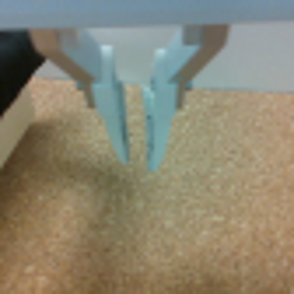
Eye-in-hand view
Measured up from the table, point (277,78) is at 1.8cm.
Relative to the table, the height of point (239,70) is 2.5cm.
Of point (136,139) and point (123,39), point (136,139) is lower.
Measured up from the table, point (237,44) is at 5.5cm.
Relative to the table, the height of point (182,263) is 0.0cm.
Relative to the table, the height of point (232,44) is 5.5cm.
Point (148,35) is 6.1cm above the table.
